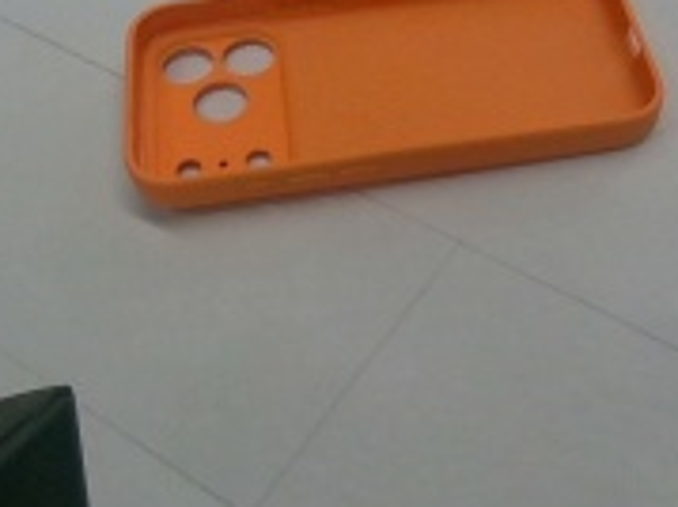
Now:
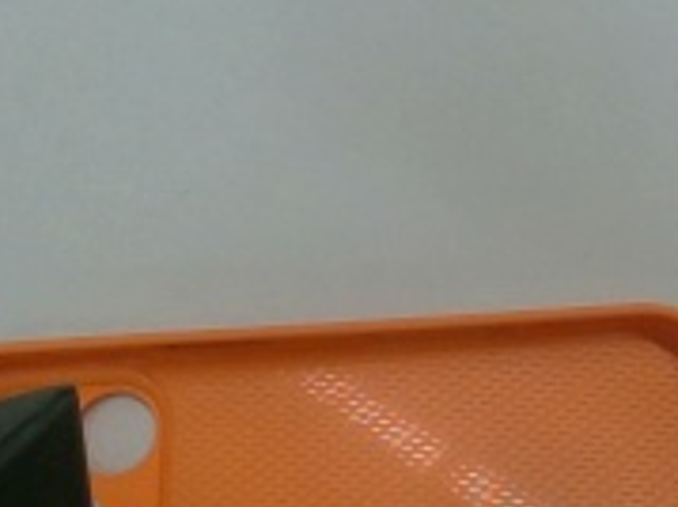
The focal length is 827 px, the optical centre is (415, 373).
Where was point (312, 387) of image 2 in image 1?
[370, 25]
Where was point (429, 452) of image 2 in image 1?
[446, 47]
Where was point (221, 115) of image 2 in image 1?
out of view
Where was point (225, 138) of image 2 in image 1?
out of view
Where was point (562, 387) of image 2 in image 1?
[522, 13]
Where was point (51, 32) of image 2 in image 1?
out of view
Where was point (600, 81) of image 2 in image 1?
out of view
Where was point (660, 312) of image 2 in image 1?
out of view
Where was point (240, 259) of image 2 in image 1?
out of view
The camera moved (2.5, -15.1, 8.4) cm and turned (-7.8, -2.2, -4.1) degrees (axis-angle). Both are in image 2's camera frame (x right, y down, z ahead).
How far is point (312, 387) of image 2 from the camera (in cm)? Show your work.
Same point in image 1: (370, 25)
Lens distortion: small
Corrected for the turn = (370, 25) rotated by (7.8, 2.2, 4.1) degrees = (431, -117)
Parallax in y = -117 - 387 = -504 px
Pixels from centre = -117 - 373 = -490 px
Depth = (focal length * move down - pixels from centre * move ahead) / parallax = (827 * (-15.1) - (-490) * 8.4) / (-504) = (-12487.7 - (-4116)) / (-504) = -8371.7 / (-504) = 16.6 cm
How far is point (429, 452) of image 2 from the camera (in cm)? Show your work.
Same point in image 1: (446, 47)
Lens distortion: small
Corrected for the turn = (446, 47) rotated by (7.8, 2.2, 4.1) degrees = (510, -88)
Parallax in y = -88 - 452 = -540 px
Pixels from centre = -88 - 373 = -461 px
Depth = (focal length * move down - pixels from centre * move ahead) / parallax = (827 * (-15.1) - (-461) * 8.4) / (-540) = (-12487.7 - (-3872.4)) / (-540) = -8615.3 / (-540) = 16.0 cm
